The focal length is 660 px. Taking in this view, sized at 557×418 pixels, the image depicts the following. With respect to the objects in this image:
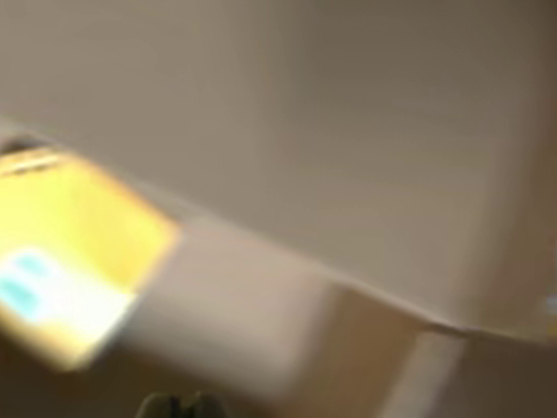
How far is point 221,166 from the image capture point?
20.0cm

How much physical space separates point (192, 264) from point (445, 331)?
12.0 centimetres

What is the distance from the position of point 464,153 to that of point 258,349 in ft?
0.45

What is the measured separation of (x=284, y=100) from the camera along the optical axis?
0.677 ft

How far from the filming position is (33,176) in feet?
0.86

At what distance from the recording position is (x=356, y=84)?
211mm

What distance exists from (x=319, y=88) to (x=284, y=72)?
12 mm

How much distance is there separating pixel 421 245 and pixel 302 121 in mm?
52

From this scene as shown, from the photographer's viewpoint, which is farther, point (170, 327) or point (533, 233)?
point (170, 327)

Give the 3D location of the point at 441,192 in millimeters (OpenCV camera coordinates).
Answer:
(49, -5, 213)

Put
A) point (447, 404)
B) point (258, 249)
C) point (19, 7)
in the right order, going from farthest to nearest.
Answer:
point (447, 404)
point (258, 249)
point (19, 7)

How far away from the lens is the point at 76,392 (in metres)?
0.30

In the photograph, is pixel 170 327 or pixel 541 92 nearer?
pixel 541 92

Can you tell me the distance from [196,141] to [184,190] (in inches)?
0.61

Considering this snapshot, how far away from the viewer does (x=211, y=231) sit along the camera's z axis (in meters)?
0.29

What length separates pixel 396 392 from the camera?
213mm

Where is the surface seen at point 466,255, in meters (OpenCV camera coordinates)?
(0.056, 0.014, 0.213)

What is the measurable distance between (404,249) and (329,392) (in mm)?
82

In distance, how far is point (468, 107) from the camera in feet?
0.71

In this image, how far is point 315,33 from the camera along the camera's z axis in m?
0.21

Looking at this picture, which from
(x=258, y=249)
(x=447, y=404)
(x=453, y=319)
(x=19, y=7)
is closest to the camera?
(x=19, y=7)

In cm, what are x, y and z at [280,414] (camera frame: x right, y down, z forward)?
(0.0, 9.3, 30.5)

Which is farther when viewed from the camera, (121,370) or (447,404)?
(447,404)
